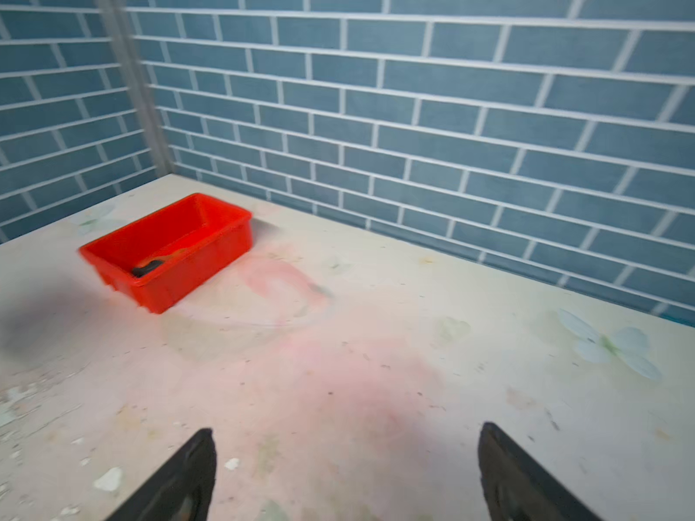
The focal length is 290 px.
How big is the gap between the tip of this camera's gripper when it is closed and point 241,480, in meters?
0.213

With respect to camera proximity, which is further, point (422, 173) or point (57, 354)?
point (422, 173)

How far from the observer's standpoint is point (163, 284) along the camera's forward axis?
37.0 centimetres

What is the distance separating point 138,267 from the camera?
1.464ft

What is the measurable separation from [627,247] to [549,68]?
0.827 ft

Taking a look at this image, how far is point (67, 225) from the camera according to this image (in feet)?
1.789

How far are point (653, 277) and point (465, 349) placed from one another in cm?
29.7

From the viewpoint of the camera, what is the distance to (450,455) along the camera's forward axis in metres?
0.269

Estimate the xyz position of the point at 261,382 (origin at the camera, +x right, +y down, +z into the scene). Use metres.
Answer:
(-0.094, 0.125, 0.313)

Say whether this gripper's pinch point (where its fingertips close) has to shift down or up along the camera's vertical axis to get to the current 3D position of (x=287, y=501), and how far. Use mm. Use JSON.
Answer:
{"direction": "down", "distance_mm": 133}

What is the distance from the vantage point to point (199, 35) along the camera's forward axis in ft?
1.749

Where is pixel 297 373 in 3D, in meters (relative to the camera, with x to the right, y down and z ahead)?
(-0.056, 0.120, 0.324)

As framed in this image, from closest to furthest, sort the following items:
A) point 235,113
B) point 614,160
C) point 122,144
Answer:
1. point 614,160
2. point 235,113
3. point 122,144

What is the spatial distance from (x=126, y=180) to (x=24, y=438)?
54.4cm

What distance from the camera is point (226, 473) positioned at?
24.6cm

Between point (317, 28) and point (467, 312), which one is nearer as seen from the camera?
point (467, 312)

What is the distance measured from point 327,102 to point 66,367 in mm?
490

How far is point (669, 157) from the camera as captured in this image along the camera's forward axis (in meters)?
0.354

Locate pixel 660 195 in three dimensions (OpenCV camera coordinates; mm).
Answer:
(387, -75, 373)

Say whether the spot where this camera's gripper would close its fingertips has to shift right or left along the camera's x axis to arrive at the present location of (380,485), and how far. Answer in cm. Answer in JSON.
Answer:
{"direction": "right", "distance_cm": 3.1}

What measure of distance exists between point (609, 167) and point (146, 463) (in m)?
0.595

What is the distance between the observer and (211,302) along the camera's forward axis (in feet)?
1.318

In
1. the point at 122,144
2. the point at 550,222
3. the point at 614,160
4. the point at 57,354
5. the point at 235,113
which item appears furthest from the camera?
the point at 122,144

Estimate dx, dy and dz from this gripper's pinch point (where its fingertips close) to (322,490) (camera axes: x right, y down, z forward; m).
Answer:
(-0.018, 0.129, 0.148)

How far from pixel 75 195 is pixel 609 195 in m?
0.913

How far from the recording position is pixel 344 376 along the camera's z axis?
325 millimetres

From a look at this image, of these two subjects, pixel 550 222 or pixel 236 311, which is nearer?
pixel 236 311
